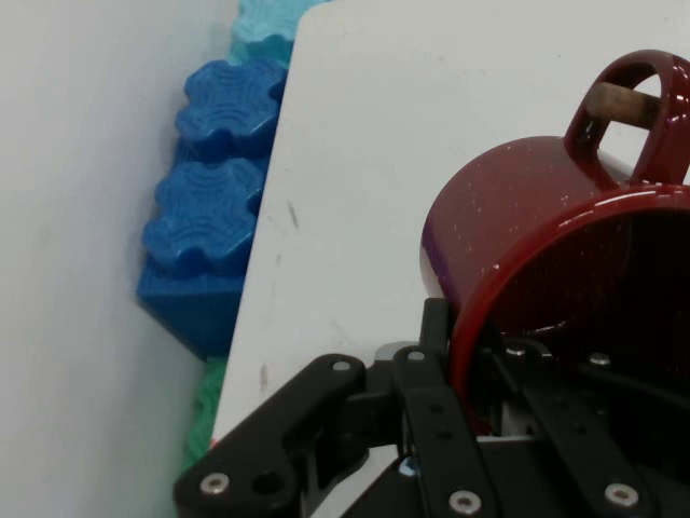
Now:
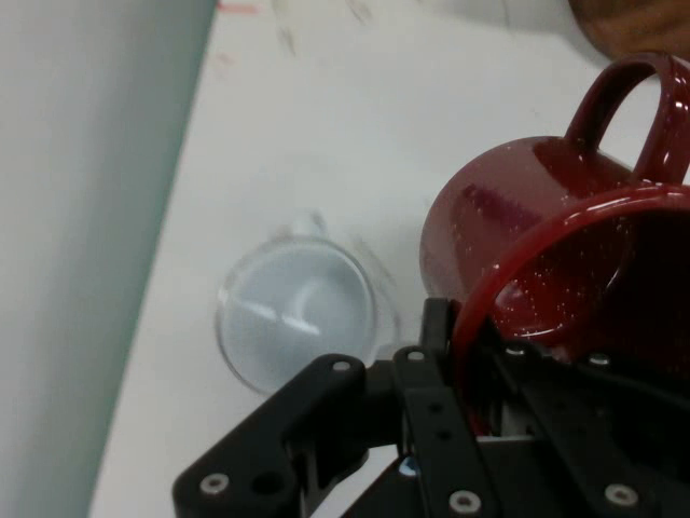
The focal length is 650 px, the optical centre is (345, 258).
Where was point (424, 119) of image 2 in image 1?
out of view
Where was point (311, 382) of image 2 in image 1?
on the gripper
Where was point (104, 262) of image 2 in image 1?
out of view
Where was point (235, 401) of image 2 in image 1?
out of view
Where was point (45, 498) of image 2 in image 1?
out of view
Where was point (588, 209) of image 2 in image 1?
moved
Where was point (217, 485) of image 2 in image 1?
on the gripper
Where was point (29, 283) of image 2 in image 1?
out of view
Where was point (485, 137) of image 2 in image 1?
out of view
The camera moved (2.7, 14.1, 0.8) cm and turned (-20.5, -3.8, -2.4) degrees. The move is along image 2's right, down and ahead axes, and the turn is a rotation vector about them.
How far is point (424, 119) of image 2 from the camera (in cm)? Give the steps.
Same point in image 1: out of view, so can't triangulate
Depth by eye ≈ 41.8 cm
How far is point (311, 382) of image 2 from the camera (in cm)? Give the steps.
Same point in image 1: it moves with the camera, so can't triangulate
Depth by eye ≈ 13.8 cm
